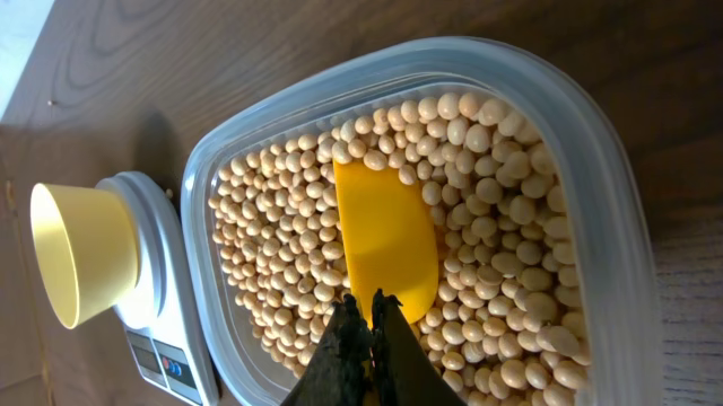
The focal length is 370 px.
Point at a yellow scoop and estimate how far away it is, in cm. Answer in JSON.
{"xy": [388, 227], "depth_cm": 11.4}
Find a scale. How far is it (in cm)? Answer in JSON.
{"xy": [156, 311], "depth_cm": 31.4}
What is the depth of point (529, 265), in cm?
9.6
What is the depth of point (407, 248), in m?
0.112
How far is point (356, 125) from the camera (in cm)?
11.8
